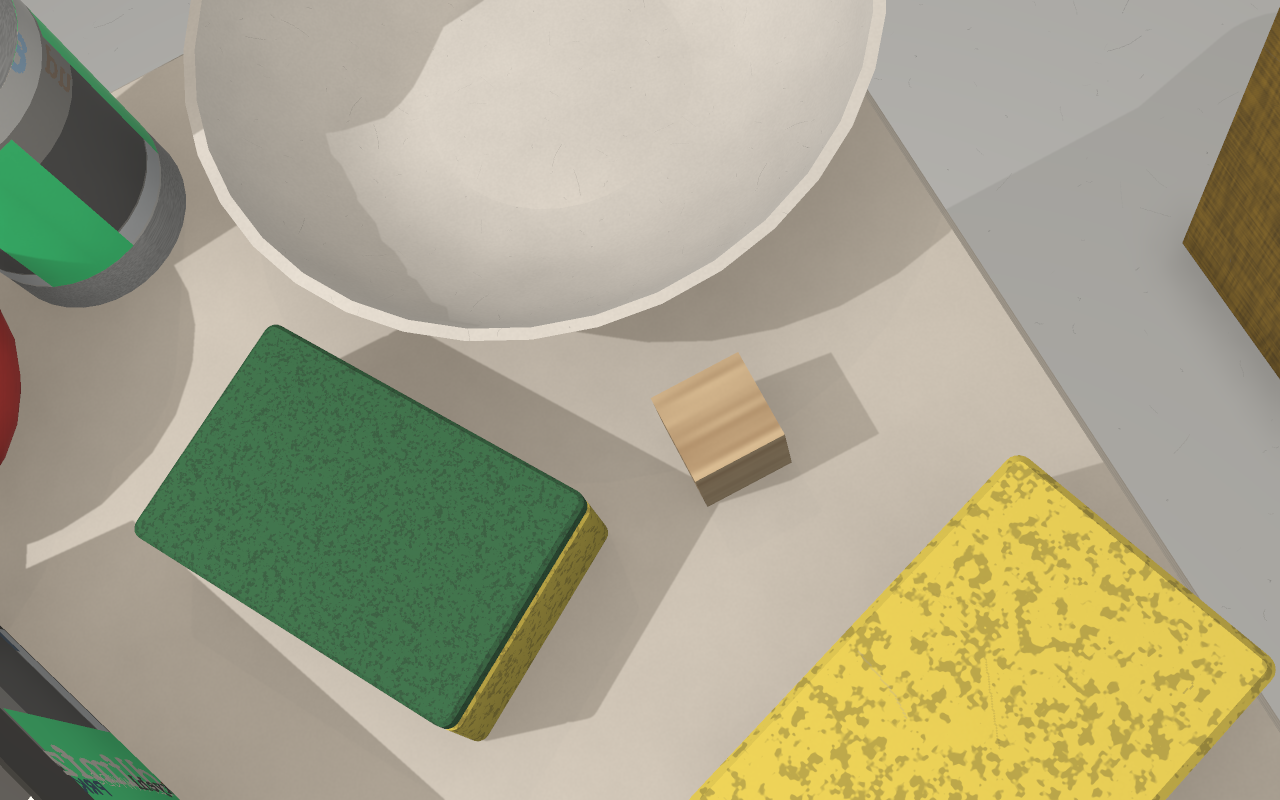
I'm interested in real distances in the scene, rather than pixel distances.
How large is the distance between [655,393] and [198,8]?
0.151 metres

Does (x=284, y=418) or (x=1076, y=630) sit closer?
(x=1076, y=630)

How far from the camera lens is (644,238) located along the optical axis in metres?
0.382

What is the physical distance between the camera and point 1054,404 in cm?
36.1

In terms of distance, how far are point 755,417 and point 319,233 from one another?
0.120 meters

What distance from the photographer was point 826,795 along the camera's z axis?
312 millimetres

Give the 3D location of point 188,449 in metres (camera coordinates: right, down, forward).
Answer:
(-0.106, 0.012, 0.358)

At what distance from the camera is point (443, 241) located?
0.392 m

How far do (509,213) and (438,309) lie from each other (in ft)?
0.143

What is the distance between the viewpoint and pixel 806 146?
0.362 meters

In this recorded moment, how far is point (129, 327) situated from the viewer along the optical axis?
409 millimetres

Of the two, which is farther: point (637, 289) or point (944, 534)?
point (637, 289)

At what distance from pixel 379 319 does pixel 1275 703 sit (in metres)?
0.800

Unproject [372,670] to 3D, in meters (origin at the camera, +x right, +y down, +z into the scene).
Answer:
(-0.058, 0.059, 0.334)

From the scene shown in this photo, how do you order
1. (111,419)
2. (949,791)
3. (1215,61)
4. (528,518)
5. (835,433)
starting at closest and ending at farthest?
(949,791) → (528,518) → (835,433) → (111,419) → (1215,61)

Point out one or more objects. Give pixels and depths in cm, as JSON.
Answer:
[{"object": "block", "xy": [723, 429], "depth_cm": 34.8}]

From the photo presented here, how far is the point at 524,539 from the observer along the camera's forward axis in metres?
0.338

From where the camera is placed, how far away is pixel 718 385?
35.2 centimetres
